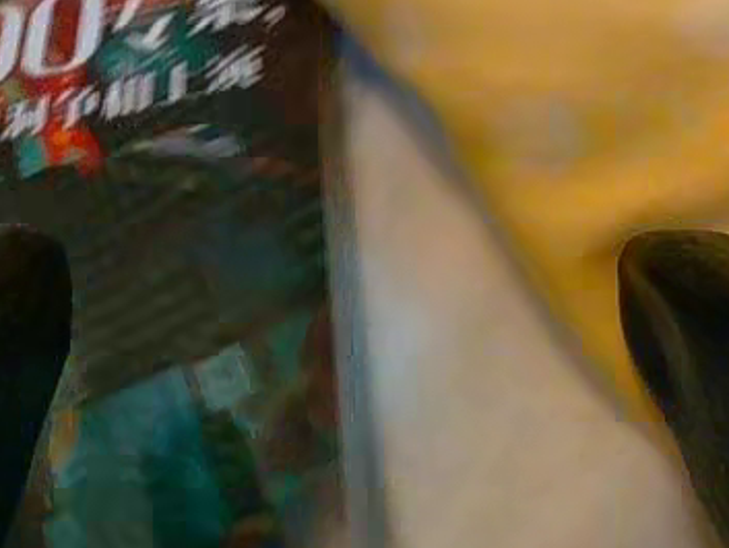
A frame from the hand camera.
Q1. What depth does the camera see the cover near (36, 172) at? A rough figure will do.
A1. Around 15 centimeters

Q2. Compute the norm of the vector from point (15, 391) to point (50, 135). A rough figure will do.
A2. Around 8 centimeters

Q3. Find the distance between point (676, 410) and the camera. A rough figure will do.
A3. Around 10 centimeters

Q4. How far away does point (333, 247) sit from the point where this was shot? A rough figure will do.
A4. Around 13 centimeters

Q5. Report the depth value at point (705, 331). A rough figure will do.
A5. Around 9 centimeters

